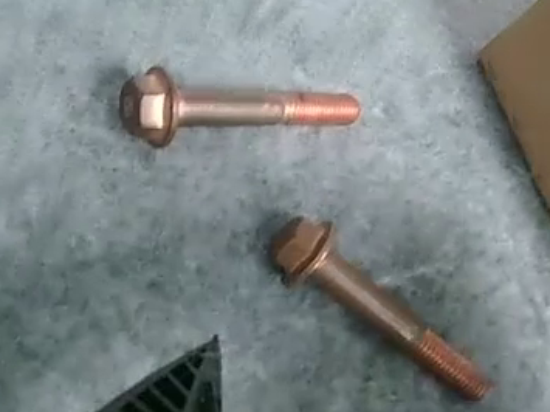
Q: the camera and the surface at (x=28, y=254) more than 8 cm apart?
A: yes
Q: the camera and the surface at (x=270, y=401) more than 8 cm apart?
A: yes
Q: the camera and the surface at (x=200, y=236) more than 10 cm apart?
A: yes
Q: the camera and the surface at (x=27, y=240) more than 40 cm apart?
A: no
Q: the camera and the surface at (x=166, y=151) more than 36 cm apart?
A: no
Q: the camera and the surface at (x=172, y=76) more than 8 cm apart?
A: yes
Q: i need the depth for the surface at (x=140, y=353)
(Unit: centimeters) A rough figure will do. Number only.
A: 17
